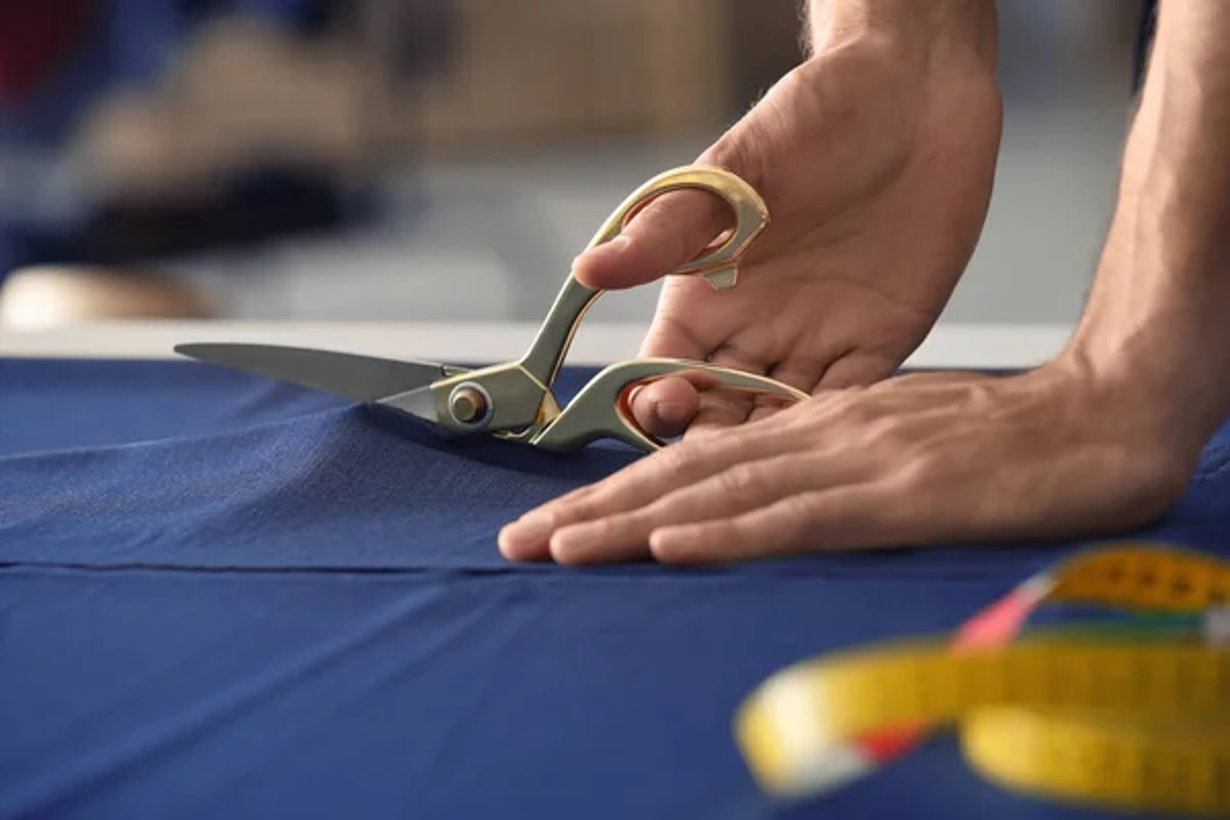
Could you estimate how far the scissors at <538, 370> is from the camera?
90.4 cm.
